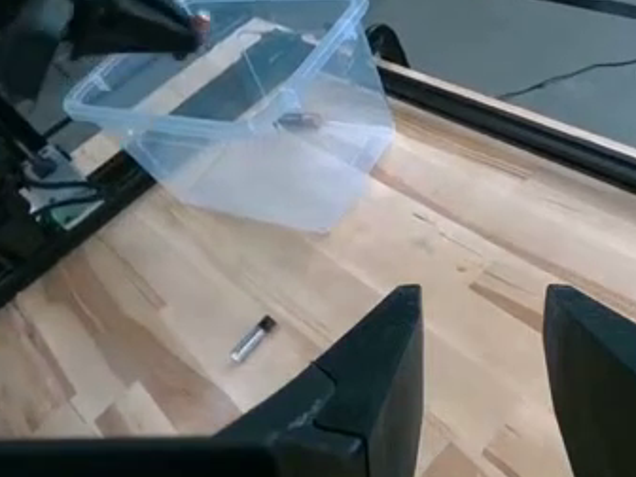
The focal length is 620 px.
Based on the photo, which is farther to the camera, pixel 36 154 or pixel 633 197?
pixel 36 154

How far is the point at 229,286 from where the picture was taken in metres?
0.576

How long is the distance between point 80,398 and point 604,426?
55.3 cm

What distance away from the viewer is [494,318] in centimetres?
43.6

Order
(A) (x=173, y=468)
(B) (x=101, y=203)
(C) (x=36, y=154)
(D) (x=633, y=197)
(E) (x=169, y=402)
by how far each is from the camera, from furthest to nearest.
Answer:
(C) (x=36, y=154)
(B) (x=101, y=203)
(E) (x=169, y=402)
(D) (x=633, y=197)
(A) (x=173, y=468)

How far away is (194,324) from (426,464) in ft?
0.829

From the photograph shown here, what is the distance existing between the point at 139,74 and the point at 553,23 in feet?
6.077

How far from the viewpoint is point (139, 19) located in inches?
16.09

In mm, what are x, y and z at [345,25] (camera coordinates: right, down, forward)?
(23, -170, 489)

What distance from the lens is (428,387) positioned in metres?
0.427

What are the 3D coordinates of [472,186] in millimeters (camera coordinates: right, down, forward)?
(136, -46, 526)

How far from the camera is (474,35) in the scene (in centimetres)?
221.3

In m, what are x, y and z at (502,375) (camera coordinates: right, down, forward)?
(0.125, 0.093, 0.407)

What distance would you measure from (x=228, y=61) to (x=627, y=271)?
483 mm

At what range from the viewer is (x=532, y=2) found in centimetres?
219.7

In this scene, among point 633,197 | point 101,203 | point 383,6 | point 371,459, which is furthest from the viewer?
point 383,6

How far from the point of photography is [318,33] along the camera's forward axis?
59.0 cm

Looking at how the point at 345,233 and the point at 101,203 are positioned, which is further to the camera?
the point at 101,203

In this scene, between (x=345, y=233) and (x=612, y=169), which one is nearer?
(x=612, y=169)

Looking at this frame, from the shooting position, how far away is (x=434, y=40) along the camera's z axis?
2299 mm

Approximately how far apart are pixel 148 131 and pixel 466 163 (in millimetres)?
271

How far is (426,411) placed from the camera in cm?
41.6

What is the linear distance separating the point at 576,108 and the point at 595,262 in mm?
1500
